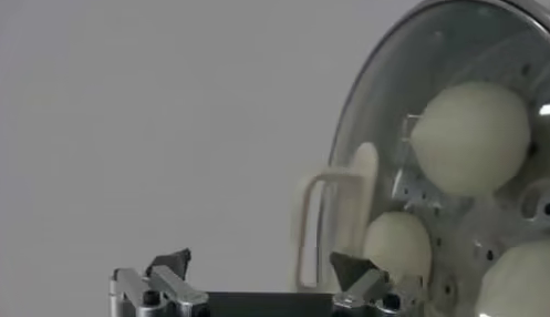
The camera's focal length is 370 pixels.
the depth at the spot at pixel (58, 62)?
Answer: 53.2 cm
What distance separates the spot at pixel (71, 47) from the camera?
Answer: 53.4 cm
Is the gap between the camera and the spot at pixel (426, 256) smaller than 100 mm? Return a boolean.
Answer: false
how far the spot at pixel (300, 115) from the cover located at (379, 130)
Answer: 24.6 cm
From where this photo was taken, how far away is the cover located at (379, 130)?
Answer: 34.5 cm
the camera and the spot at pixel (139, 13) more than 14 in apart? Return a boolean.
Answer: true
